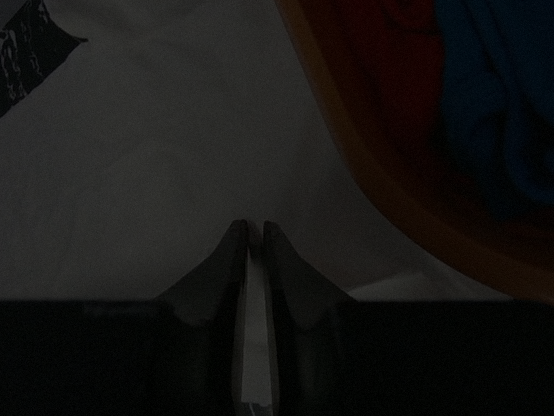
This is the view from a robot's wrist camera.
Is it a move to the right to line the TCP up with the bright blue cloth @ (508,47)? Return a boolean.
true
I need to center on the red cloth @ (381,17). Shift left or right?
right
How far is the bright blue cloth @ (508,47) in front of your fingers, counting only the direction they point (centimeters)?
1.5cm
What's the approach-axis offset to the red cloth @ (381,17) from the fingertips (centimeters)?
4.3cm
